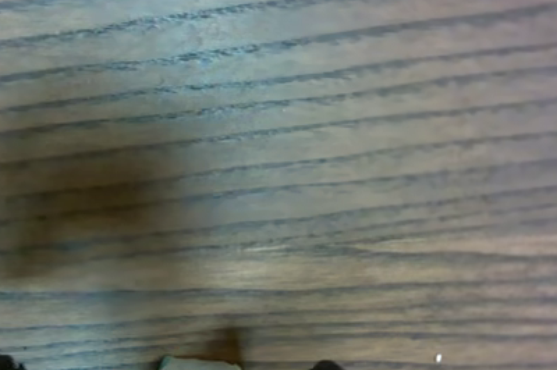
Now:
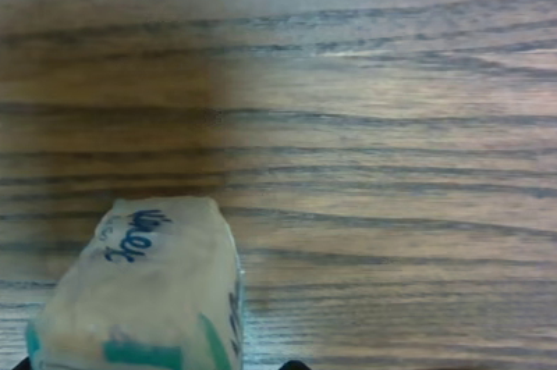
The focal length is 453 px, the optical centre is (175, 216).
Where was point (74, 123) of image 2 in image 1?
[67, 304]
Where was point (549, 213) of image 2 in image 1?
[423, 350]
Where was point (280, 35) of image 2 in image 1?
[214, 239]
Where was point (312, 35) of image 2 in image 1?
[237, 238]
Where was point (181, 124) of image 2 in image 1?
[147, 301]
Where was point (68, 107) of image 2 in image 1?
[63, 293]
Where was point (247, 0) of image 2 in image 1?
[189, 218]
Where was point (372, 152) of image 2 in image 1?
[288, 314]
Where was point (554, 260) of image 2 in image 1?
out of view
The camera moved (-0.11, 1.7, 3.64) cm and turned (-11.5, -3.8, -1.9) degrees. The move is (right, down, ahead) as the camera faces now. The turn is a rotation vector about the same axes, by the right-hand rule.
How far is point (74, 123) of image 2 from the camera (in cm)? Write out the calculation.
In image 1: (67, 304)
Lens distortion: small
Corrected for the turn = (67, 304) rotated by (11.5, 3.8, 1.9) degrees = (99, 208)
Disparity in y = 208 - 123 = 85 px
Pixels from centre = 208 - 216 = -8 px
Depth = (focal length × move down - pixels from centre × move ahead) / disparity = (453 × 1.7 - (-8) × 3.64) / 85 = (770.1 - (-29.12)) / 85 = 799.22 / 85 = 9.4 cm
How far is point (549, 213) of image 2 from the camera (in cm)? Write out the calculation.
In image 1: (423, 350)
Lens distortion: small
Corrected for the turn = (423, 350) rotated by (11.5, 3.8, 1.9) degrees = (449, 267)
Disparity in x = 449 - 549 = -100 px
Pixels from centre = 449 - 175 = 274 px
Depth = (focal length × move right - pixels from centre × move ahead) / disparity = (453 × (-0.11) - 274 × 3.64) / (-100) = (-49.83 - 997.36) / (-100) = -1047.19 / (-100) = 10.5 cm
